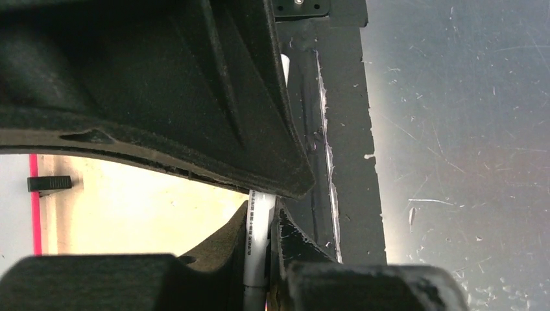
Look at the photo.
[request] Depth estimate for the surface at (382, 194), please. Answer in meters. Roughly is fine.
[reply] 0.29 m
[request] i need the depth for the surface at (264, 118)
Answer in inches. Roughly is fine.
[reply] 4 in
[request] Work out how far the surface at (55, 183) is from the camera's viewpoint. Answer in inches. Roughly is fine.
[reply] 10 in
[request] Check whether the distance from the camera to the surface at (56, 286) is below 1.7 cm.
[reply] no
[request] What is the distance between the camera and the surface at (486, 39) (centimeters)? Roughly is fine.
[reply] 32 cm
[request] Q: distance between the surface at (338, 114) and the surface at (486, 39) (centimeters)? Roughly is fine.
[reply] 20 cm
